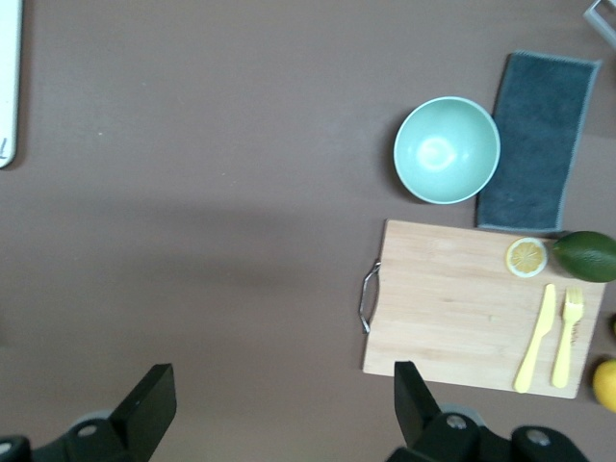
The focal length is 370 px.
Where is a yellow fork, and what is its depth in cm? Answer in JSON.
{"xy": [574, 298], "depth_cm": 53.4}
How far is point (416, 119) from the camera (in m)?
0.482
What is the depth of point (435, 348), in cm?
55.4
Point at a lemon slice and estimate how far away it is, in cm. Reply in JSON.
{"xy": [526, 254], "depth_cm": 52.6}
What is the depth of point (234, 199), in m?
0.536
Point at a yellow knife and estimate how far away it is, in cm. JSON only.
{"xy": [549, 307], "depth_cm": 53.9}
